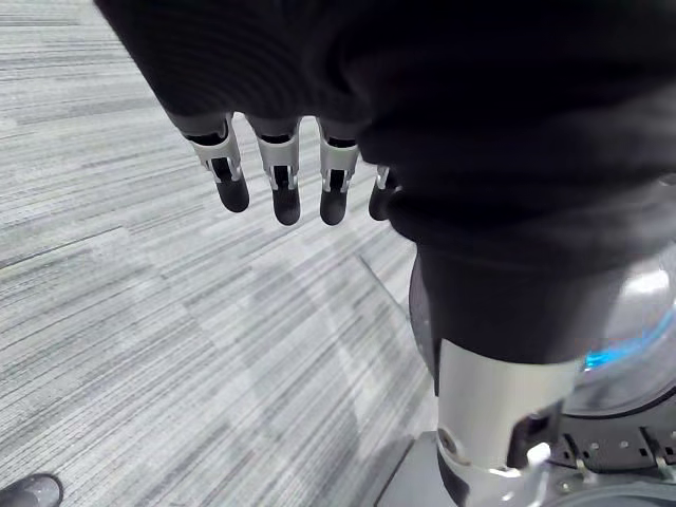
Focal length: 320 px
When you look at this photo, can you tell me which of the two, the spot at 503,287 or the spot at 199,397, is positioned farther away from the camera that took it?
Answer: The spot at 199,397
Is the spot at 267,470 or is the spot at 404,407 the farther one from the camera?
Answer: The spot at 404,407
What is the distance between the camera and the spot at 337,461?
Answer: 662 mm
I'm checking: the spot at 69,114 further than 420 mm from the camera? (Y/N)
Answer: Y
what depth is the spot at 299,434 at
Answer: 645 mm
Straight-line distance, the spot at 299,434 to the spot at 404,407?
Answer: 297 mm
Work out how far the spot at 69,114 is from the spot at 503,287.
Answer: 933 mm
